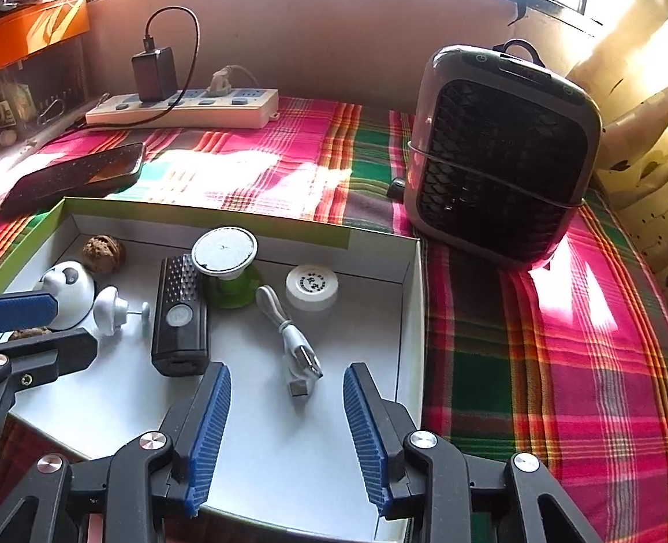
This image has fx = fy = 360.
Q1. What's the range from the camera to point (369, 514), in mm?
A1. 119mm

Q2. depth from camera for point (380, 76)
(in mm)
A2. 445mm

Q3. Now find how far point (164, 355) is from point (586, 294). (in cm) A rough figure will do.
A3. 28cm

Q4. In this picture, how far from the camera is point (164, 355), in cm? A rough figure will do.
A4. 14cm

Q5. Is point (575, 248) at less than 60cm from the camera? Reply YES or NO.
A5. YES

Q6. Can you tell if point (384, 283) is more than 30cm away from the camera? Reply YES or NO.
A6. NO

